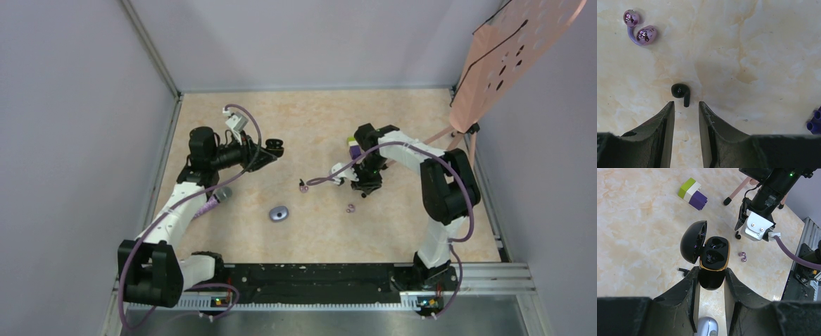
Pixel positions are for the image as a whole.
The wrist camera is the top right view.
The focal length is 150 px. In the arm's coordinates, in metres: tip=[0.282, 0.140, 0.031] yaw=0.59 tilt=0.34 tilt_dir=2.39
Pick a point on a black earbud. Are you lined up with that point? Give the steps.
Black earbud: pixel (681, 91)
Going straight down, the gripper lands at: (687, 97)
Offset right in the image ≈ -0.006 m
Offset up in the image ≈ 0.009 m
Image right, in the arm's axes = (cos(yaw), sin(yaw)) = (cos(0.59), sin(0.59)) = (0.831, 0.556)
Image up, in the arm's axes = (-sin(yaw), cos(yaw)) = (-0.556, 0.831)
Move = offset right × image right + offset up × image up = -0.006 × (0.831, 0.556) + 0.009 × (-0.556, 0.831) = (-0.010, 0.004) m
Goal = tip + move = (0.282, 0.140) + (-0.010, 0.004) = (0.272, 0.144) m
Distance to move = √((-0.010)² + 0.004²) = 0.011 m
Lined up (within 0.02 m)? 0.011 < 0.02, so yes
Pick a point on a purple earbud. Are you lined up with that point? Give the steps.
Purple earbud: pixel (646, 35)
Going straight down, the gripper lands at: (687, 97)
Offset right in the image ≈ -0.032 m
Offset up in the image ≈ 0.065 m
Image right, in the arm's axes = (cos(yaw), sin(yaw)) = (cos(0.59), sin(0.59)) = (0.831, 0.556)
Image up, in the arm's axes = (-sin(yaw), cos(yaw)) = (-0.556, 0.831)
Move = offset right × image right + offset up × image up = -0.032 × (0.831, 0.556) + 0.065 × (-0.556, 0.831) = (-0.063, 0.036) m
Goal = tip + move = (0.282, 0.140) + (-0.063, 0.036) = (0.219, 0.176) m
Distance to move = √((-0.063)² + 0.036²) = 0.073 m
Lined up (within 0.02 m)? 0.073 ≥ 0.02, so no
